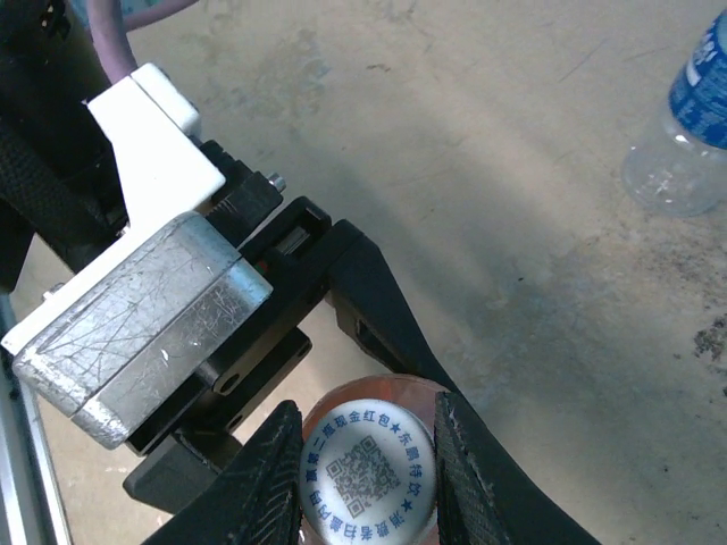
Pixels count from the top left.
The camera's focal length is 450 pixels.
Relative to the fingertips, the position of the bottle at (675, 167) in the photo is higher.
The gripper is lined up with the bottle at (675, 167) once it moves 0.183 m to the right and 0.005 m up.
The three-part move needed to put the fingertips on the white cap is 0.001 m to the left, 0.000 m down and 0.010 m back.
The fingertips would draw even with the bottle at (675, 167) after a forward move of 0.196 m.
